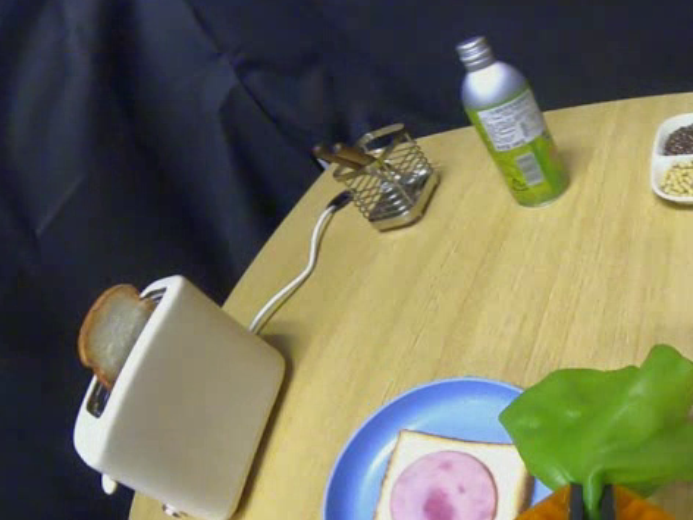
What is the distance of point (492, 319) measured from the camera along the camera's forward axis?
1.248 ft

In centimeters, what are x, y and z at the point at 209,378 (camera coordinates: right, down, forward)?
(-14.0, 11.6, 43.5)

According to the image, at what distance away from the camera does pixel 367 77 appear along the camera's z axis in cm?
90.6

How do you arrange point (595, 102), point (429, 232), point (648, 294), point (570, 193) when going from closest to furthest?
point (648, 294), point (570, 193), point (429, 232), point (595, 102)

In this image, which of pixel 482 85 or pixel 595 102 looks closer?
pixel 482 85

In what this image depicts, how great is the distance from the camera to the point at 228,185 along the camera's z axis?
3.689ft

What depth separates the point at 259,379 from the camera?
0.475 m

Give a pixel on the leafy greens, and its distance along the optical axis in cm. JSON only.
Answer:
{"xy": [615, 425], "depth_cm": 12.7}

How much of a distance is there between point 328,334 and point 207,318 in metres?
0.141

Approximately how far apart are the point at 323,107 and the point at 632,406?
1053 mm

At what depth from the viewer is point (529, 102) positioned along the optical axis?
1.279 ft

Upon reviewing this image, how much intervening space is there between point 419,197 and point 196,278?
0.716 metres

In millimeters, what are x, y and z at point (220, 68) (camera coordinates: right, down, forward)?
(-358, -493, 1045)

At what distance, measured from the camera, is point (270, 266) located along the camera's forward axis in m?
0.755

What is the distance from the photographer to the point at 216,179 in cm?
111.6

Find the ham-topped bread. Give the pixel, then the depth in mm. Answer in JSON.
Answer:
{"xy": [444, 500], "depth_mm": 259}

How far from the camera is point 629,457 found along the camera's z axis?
0.117m

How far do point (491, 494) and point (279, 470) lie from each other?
24.6cm
